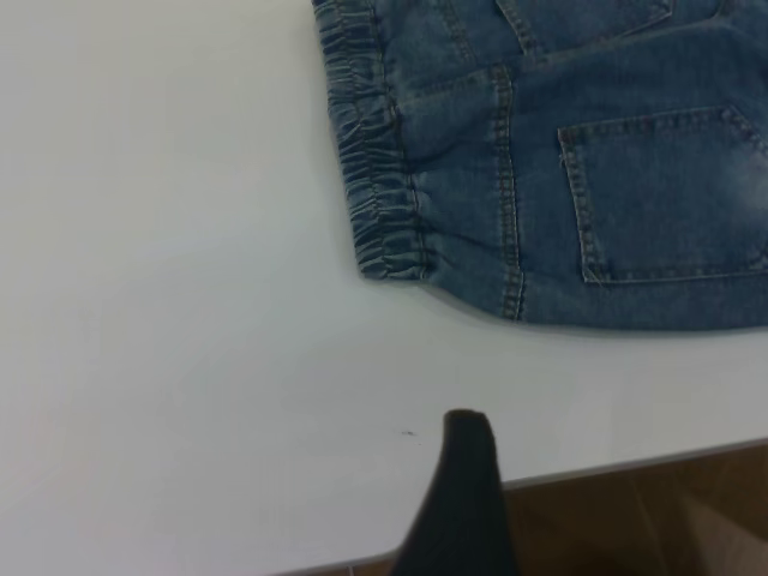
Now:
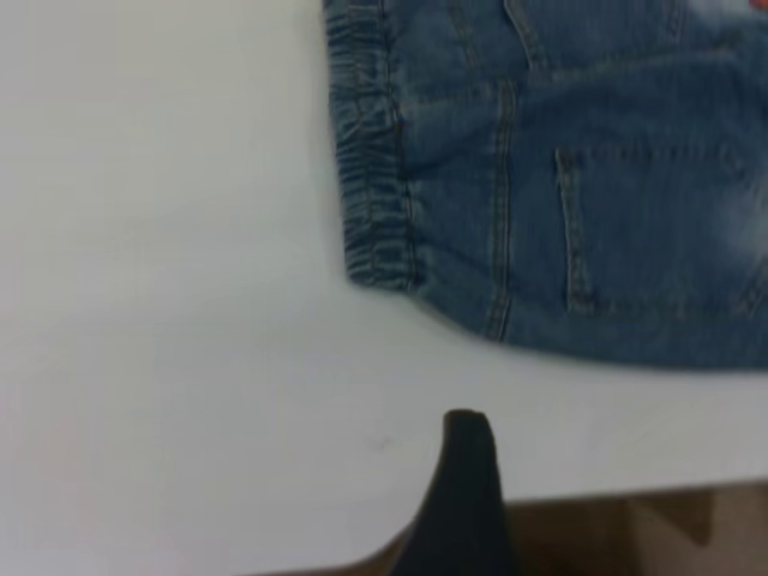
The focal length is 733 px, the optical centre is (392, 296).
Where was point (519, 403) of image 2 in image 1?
[542, 381]
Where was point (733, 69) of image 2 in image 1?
[728, 33]
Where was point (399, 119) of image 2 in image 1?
[397, 115]
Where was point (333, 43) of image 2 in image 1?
[328, 51]
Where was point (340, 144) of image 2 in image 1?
[342, 145]
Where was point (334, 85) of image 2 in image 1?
[332, 91]
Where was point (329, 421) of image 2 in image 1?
[353, 414]
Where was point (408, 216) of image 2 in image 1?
[415, 208]
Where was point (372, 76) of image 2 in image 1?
[369, 78]
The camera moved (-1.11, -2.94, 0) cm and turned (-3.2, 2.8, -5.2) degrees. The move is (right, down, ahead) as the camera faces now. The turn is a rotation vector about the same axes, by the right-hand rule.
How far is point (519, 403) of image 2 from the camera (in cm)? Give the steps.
In image 1: (542, 381)
Lens distortion: small
Without the rotation = (542, 381) rotated by (3.2, -2.8, 5.2) degrees = (498, 351)
Disparity in y = 351 - 403 = -52 px
Pixels from centre = 351 - 296 = 55 px
Depth = (focal length * move down - pixels from centre * move ahead) / disparity = (733 * (-2.94) - 55 * 0) / (-52) = (-2155.02 - 0) / (-52) = -2155.02 / (-52) = 41.4 cm
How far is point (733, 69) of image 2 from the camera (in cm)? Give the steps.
In image 1: (728, 33)
Lens distortion: small
Without the rotation = (728, 33) rotated by (3.2, -2.8, 5.2) degrees = (716, 22)
Disparity in y = 22 - 69 = -47 px
Pixels from centre = 22 - 296 = -274 px
Depth = (focal length * move down - pixels from centre * move ahead) / disparity = (733 * (-2.94) - (-274) * 0) / (-47) = (-2155.02 - 0) / (-47) = -2155.02 / (-47) = 45.9 cm
